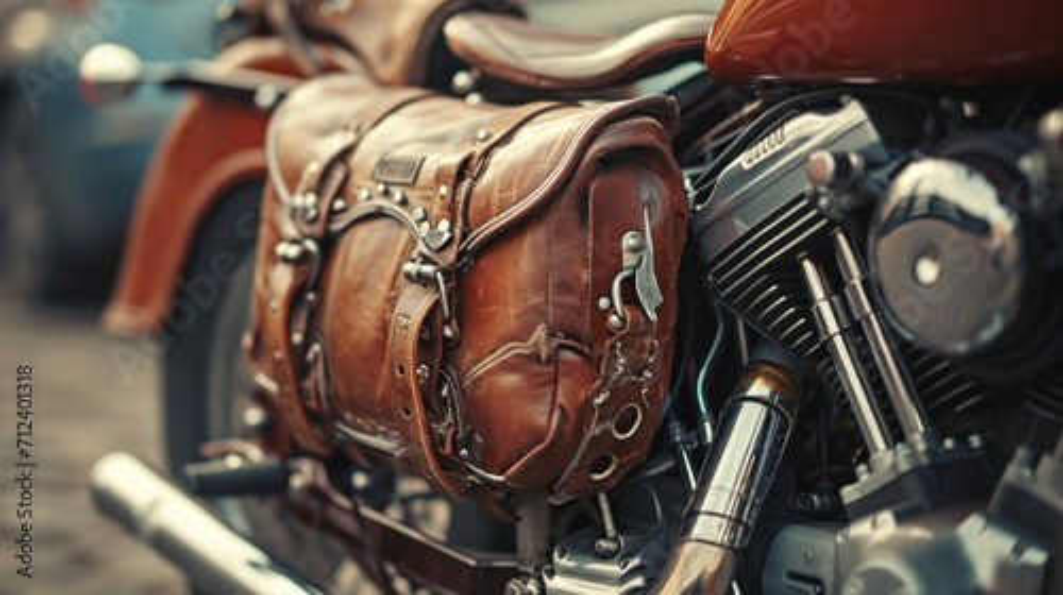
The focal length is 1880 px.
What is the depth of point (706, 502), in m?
1.678
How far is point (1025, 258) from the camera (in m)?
1.466
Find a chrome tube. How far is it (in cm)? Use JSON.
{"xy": [879, 341], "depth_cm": 161.6}
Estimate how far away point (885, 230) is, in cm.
154.2
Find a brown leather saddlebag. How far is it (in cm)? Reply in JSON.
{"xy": [468, 285], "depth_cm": 174.0}
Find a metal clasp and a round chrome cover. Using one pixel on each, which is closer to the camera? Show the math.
Metal clasp: at (638, 273), depth ≈ 166.2 cm
Round chrome cover: at (947, 258), depth ≈ 150.7 cm
Depths: 150.7 < 166.2
Answer: round chrome cover
